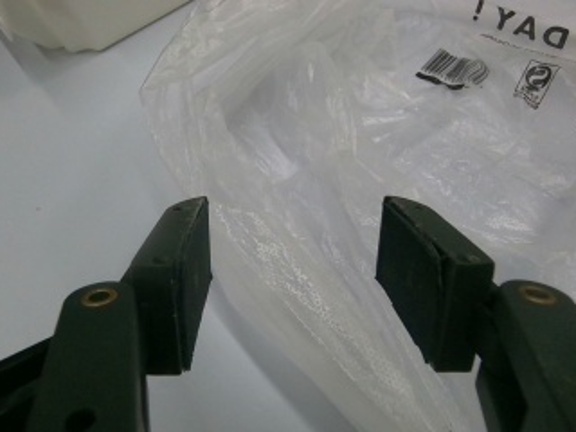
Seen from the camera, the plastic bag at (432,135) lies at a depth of 20cm.
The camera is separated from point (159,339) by 7cm.
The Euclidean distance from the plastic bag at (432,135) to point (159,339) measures 18cm.
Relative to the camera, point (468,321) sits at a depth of 8cm.
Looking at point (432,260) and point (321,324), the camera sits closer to point (432,260).
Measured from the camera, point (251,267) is 18cm away.
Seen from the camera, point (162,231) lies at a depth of 8cm.
